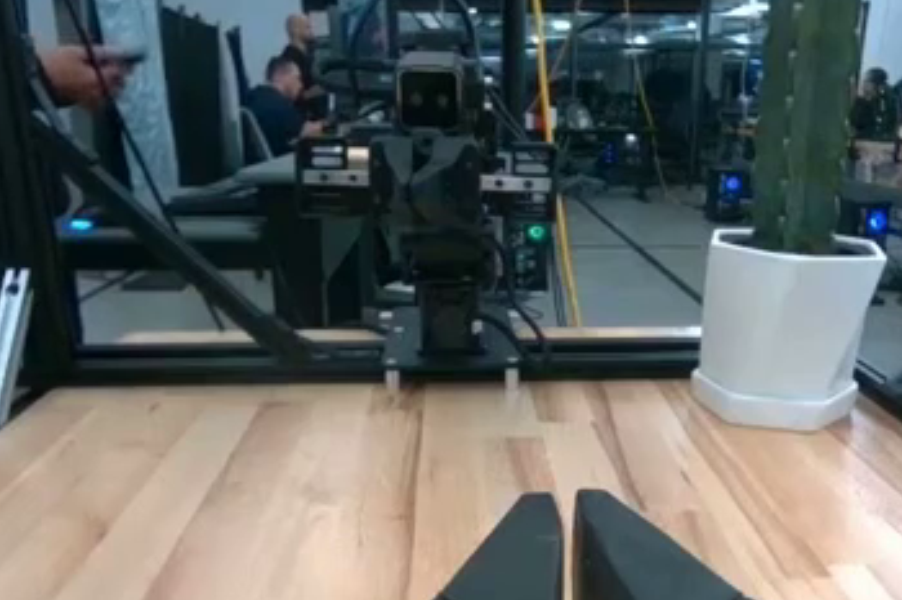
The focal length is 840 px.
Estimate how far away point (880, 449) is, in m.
0.62
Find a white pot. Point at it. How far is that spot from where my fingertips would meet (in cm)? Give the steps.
Where the fingertips would meet: at (569, 524), depth ≈ 10.9 cm
White pot: at (784, 310), depth ≈ 62.3 cm
Forward = object depth - fingertip depth = 62.3 - 10.9 = 51.4 cm
Right of the fingertips ≈ 21.1 cm
Down from the fingertips ≈ -7.3 cm
Total distance = √(forward² + right² + down²) = √(51.4² + 21.1² + (-7.3)²) = 56.0 cm
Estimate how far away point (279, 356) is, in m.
0.77
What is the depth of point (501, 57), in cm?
143.2
